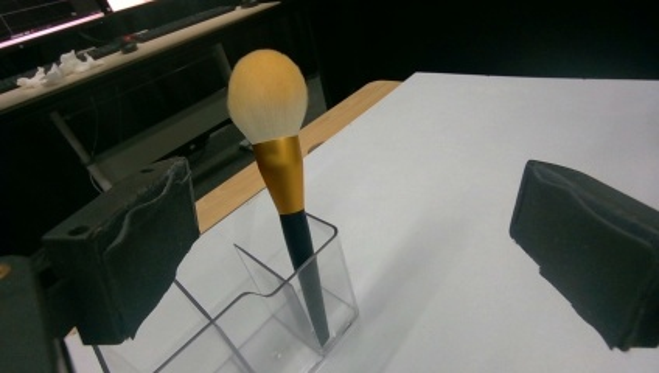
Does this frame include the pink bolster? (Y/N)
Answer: N
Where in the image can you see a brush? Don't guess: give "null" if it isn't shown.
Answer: column 268, row 97
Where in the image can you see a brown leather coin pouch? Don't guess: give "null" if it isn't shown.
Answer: null
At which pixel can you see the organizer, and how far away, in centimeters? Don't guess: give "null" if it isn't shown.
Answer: column 257, row 310, 16.8 centimetres
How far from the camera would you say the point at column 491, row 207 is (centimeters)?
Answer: Depth: 30.7 centimetres.
